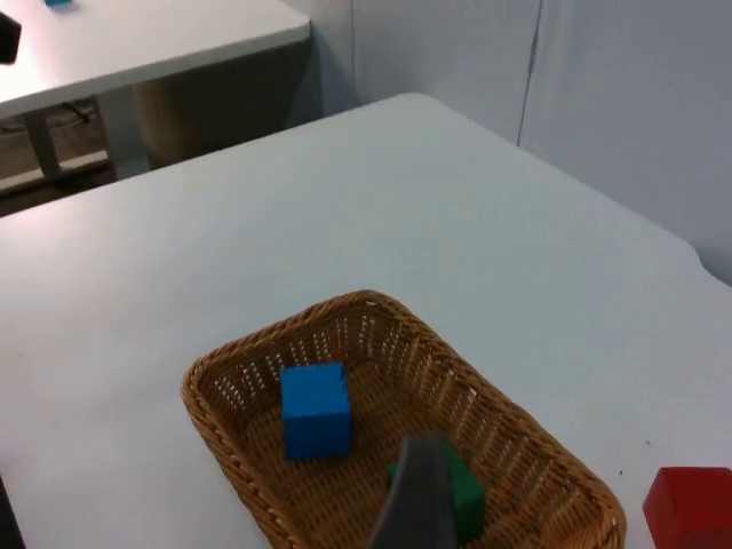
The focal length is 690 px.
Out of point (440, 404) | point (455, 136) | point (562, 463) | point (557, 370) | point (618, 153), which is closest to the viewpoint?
point (562, 463)

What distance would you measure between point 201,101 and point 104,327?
0.935 metres

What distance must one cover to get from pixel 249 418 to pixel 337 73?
31.84 inches

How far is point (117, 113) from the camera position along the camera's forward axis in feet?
3.934

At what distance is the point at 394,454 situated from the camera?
21.15 inches

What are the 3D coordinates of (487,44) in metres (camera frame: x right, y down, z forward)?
(0.157, -0.319, 0.893)

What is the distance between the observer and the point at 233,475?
18.11 inches

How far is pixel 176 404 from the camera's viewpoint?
1.913ft

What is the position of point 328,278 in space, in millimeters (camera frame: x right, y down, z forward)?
(-37, -16, 713)

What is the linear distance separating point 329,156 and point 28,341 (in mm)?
433

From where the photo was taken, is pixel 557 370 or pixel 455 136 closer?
pixel 557 370

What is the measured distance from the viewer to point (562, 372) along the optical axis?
0.617m

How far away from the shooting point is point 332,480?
1.704 ft

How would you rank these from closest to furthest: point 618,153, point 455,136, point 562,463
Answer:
point 562,463 → point 618,153 → point 455,136

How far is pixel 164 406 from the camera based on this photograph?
581 millimetres

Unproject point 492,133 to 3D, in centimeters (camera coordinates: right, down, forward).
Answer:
(17.4, -22.0, 95.5)

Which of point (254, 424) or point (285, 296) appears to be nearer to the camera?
point (254, 424)

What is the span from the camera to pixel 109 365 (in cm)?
61.6

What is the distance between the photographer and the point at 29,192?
2.282 meters

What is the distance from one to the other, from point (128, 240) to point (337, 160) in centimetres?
28.4

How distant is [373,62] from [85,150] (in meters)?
1.617

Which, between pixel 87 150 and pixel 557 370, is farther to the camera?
pixel 87 150

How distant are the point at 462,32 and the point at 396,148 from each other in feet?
0.572
